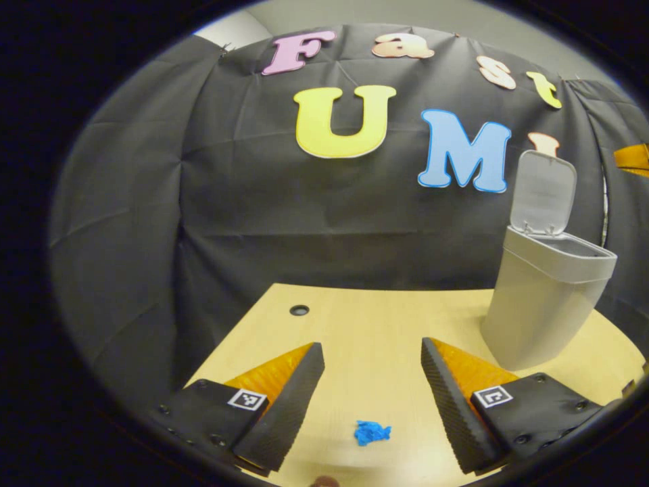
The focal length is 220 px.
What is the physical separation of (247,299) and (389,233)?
67.1 centimetres

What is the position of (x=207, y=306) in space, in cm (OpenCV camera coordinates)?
(-60.7, 34.6, 94.1)

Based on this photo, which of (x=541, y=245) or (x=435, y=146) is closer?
(x=541, y=245)

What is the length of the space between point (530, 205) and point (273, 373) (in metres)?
0.565

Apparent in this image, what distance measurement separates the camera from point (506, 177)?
575 mm

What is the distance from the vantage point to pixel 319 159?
694mm

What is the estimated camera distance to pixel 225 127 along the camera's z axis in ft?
2.357

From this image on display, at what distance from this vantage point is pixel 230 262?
852 millimetres

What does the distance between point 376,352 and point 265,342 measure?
0.261m

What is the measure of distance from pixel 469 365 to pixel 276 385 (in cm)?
10.4

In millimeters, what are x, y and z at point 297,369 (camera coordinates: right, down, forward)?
(-20, 81, 105)

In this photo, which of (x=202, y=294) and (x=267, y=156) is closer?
(x=267, y=156)

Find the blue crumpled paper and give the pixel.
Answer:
(371, 432)

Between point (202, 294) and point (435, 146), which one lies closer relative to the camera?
point (435, 146)

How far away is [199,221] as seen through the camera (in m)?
0.834

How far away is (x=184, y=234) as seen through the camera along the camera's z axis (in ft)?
2.837

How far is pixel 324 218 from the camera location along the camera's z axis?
742mm

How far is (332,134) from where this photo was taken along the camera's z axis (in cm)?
66.3
